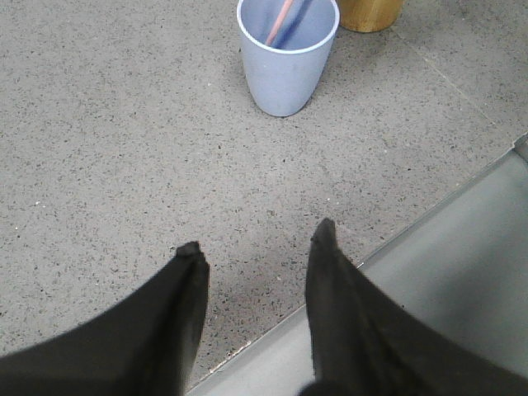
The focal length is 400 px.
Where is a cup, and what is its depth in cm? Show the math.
Position in the image: (283, 70)
Opposite edges: (242, 58), (327, 58)
Size in the image = 327 - 242 = 85 px
Real size: about 6.7 cm
Distance = focal length * real size / size in the image = 400 * 6.7 / 85 = 31.5 cm
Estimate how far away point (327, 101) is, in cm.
40.4
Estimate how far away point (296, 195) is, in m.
0.36
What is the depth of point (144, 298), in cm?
8.4
